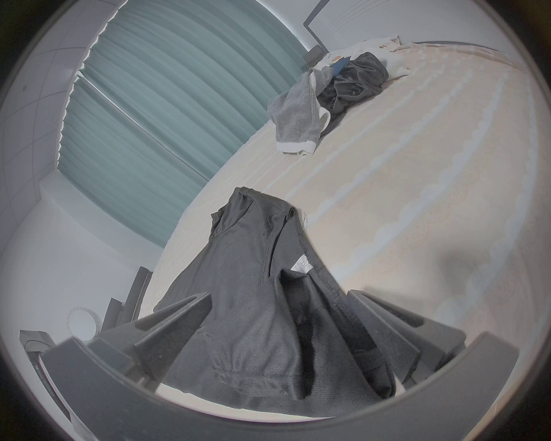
<question>How far back from the lens is the spot at (225, 265)? Measure in cm. No need to be exact.</question>
<answer>25cm, roughly.</answer>
<question>Now determine: the spot at (345, 335) or the spot at (225, 221), which is farther from the camera?</question>
<answer>The spot at (225, 221), I'd say.</answer>
<question>Can you see whether the spot at (320, 101) or the spot at (327, 267) is farther from the camera?</question>
<answer>Looks like the spot at (320, 101).</answer>
<question>What's the spatial distance between the spot at (320, 101) and the spot at (345, 335)? Measure in cm. No need to be exact.</question>
<answer>It comes to 42cm.</answer>
<question>Depth to the spot at (146, 256), please. Measure in cm. No need to be exact.</question>
<answer>Estimated at 183cm.</answer>
<question>Tell me if the spot at (216, 192) is nearer to the camera than 40cm. (Y/N)</question>
<answer>N</answer>
